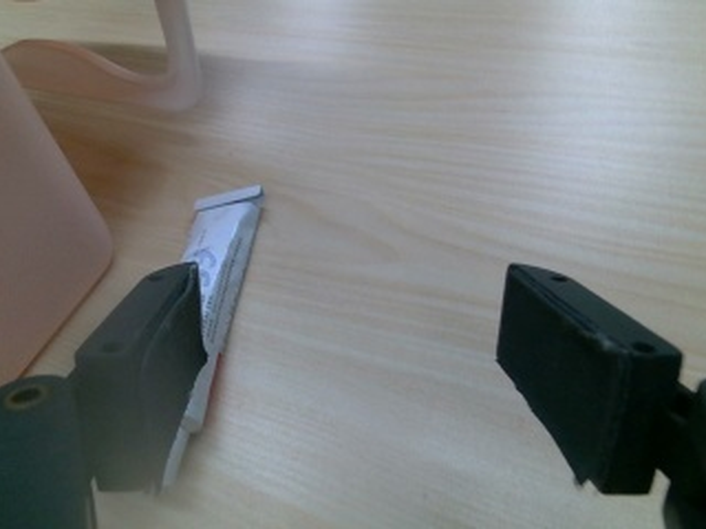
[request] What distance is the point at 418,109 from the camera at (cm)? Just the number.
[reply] 26.1
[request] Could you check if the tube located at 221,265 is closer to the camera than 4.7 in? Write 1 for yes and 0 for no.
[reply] 0
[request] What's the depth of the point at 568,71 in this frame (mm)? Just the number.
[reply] 273
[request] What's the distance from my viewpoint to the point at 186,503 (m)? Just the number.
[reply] 0.148
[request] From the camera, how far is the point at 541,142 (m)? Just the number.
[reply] 0.240
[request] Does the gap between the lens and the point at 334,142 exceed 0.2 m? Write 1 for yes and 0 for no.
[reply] 1
